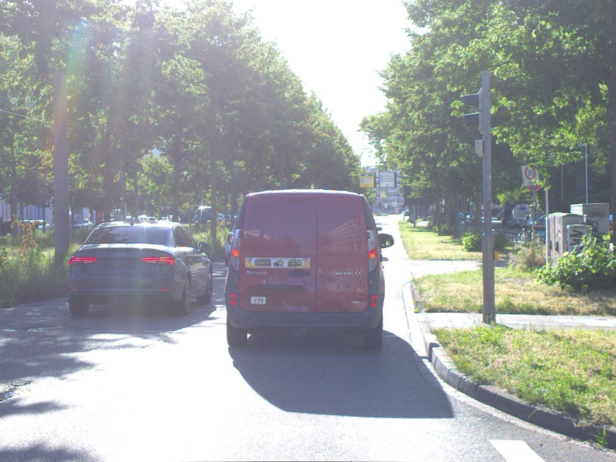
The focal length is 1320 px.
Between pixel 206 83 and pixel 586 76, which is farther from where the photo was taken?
pixel 206 83

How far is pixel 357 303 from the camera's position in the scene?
45.1ft

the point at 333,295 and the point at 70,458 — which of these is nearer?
the point at 70,458

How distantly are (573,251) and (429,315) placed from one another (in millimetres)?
6475

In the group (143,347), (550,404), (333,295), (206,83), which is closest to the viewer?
(550,404)

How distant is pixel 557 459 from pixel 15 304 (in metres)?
14.0

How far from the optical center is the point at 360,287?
13.7 m

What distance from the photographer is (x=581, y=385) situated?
35.1 ft

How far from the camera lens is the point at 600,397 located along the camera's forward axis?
1033 centimetres

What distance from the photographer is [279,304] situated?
13783mm

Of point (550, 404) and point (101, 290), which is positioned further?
point (101, 290)

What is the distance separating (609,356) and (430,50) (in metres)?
49.9

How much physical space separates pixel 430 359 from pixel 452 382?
1.56 metres

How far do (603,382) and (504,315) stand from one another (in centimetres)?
665

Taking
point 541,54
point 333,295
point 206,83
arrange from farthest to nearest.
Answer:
point 206,83, point 541,54, point 333,295

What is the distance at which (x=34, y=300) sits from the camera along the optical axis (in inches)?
851

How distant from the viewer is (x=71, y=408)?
403 inches

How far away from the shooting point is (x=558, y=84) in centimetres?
2320

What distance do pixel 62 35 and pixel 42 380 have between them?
13276mm

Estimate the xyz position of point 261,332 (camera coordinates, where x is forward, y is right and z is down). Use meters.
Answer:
(13.75, -0.48, 1.05)

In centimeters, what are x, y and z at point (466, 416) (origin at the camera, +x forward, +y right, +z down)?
(1029, 123, 143)

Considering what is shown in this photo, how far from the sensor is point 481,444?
354 inches

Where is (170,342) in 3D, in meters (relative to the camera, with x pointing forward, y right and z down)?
(15.22, -1.59, 1.27)
